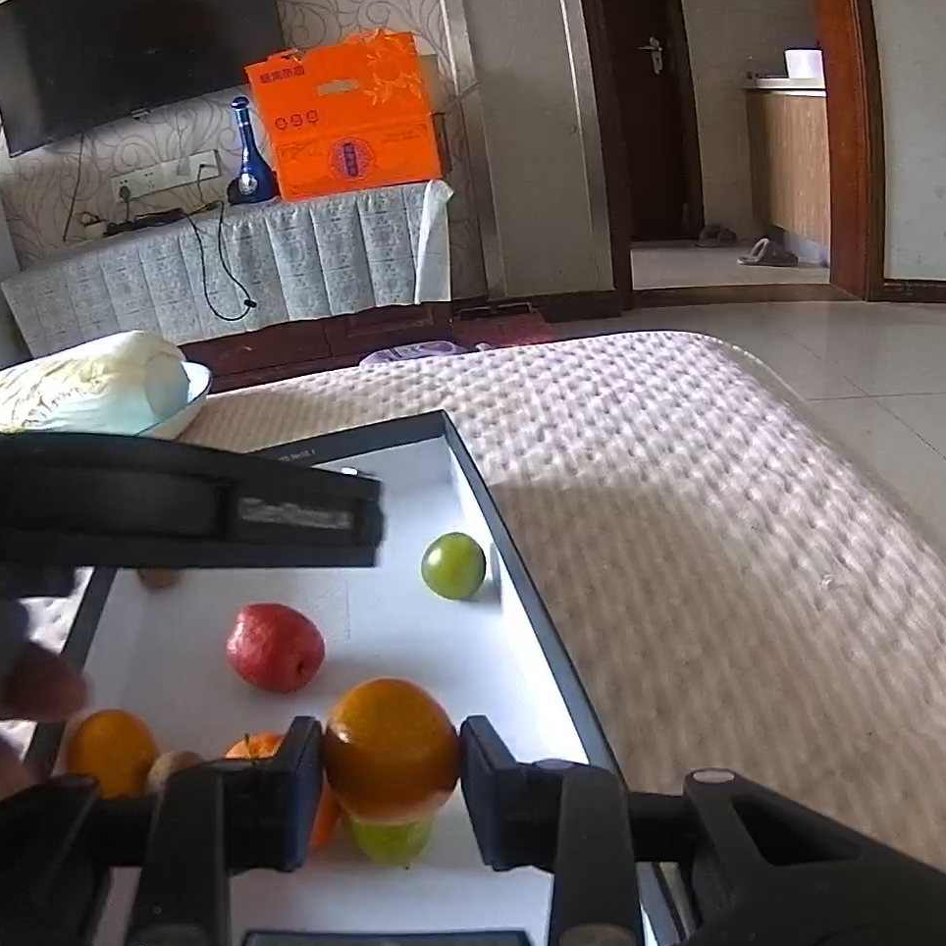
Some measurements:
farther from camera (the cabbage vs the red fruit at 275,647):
The cabbage.
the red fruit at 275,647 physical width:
0.035 m.
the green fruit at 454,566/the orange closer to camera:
The orange.
